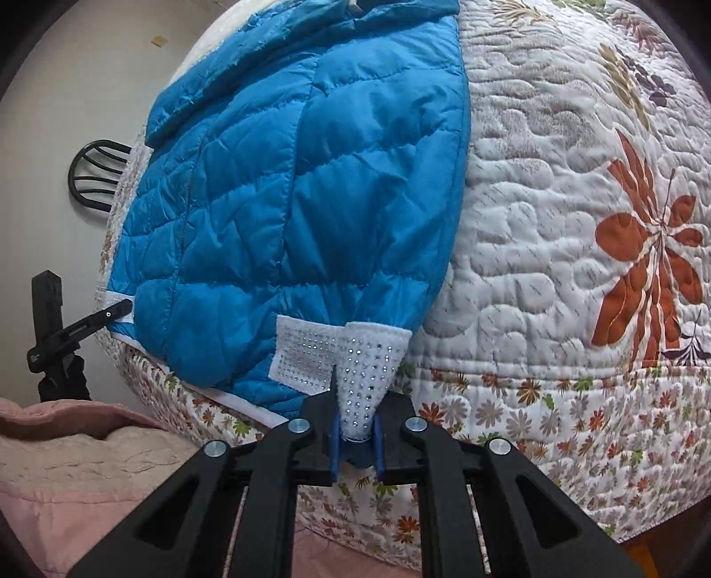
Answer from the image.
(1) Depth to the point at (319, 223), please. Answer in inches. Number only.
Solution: 5.2
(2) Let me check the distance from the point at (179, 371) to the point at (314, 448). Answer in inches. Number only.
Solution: 6.5
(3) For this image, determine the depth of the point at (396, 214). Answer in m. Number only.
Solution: 0.105
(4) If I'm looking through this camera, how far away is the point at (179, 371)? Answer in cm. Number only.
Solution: 17.8
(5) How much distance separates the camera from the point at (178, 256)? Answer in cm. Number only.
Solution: 19.5
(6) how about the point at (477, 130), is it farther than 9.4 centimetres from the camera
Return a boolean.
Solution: true
